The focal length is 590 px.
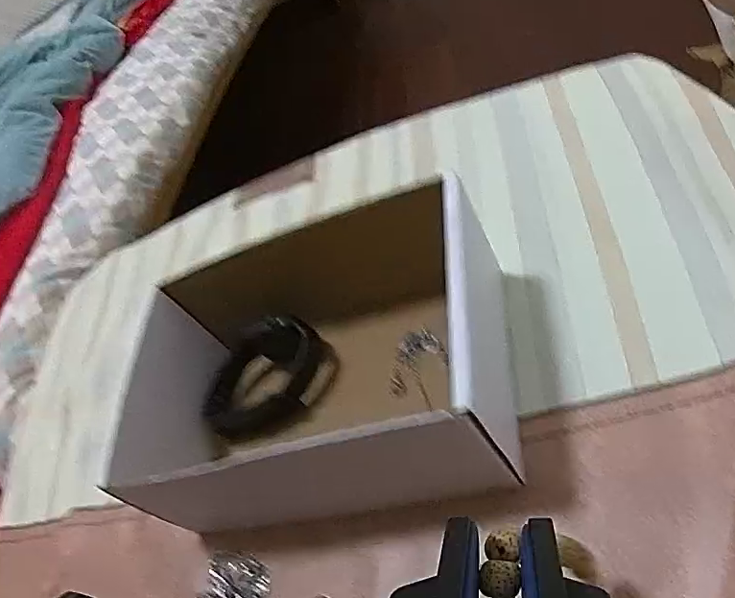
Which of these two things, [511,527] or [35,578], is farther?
[35,578]

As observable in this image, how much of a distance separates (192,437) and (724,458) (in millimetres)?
261

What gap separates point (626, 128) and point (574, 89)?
0.061m

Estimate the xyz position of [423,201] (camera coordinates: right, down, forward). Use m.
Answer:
(0.024, -0.044, 0.264)

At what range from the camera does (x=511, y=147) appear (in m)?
0.356

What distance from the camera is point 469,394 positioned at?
0.590ft

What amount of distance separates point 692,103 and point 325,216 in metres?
0.230

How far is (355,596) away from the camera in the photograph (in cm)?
22.9

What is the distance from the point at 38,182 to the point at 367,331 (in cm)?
61.9

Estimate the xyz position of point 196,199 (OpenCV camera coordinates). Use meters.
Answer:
(-0.467, -0.273, 1.539)

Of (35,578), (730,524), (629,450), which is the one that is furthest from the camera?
(35,578)

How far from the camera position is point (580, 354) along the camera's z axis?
0.812 feet

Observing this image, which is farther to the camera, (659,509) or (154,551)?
(154,551)

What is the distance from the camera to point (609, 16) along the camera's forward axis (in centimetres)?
125.6

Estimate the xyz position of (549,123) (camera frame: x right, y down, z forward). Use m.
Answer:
(0.111, -0.115, 0.355)

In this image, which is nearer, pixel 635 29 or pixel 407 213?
pixel 407 213

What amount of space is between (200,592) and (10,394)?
1.123 feet

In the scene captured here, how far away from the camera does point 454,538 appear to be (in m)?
0.106

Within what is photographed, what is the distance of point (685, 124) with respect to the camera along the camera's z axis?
302 mm

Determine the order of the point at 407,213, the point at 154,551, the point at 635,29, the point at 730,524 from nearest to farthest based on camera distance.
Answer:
the point at 730,524 < the point at 407,213 < the point at 154,551 < the point at 635,29

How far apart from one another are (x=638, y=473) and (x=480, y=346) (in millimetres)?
80

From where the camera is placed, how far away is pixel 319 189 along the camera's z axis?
42.4cm

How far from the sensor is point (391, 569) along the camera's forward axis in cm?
22.9
